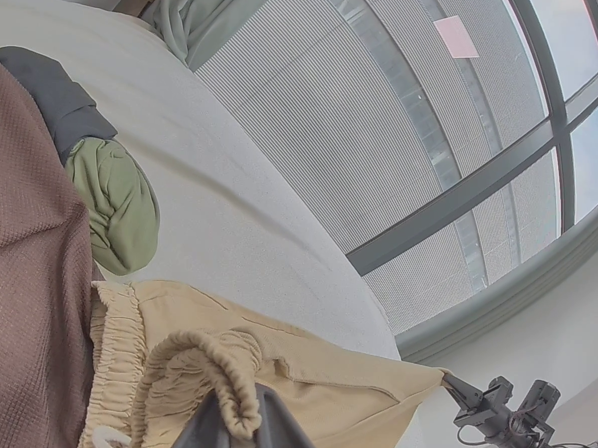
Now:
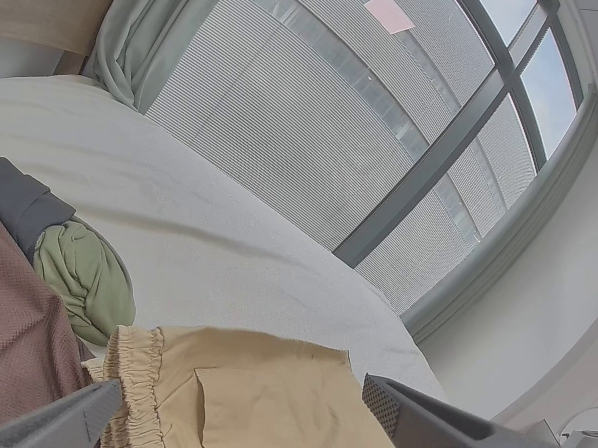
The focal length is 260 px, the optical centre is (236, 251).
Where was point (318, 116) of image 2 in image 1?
[366, 117]
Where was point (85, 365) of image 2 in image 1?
[95, 284]
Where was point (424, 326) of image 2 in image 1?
[413, 353]
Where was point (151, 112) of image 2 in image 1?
[200, 72]
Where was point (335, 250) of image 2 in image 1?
[347, 254]
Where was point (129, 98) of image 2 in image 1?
[183, 52]
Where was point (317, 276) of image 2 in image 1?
[329, 272]
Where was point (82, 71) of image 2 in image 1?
[141, 15]
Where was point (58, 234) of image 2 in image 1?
[97, 146]
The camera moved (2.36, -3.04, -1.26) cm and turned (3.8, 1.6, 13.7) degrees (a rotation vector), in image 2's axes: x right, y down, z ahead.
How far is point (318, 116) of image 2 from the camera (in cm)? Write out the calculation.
In image 1: (366, 117)
Lens distortion: too large to triangulate
Estimated depth ~ 111.1 cm
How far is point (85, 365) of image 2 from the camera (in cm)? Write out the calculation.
In image 1: (95, 284)
Lens distortion: too large to triangulate
Estimated depth ~ 16.5 cm
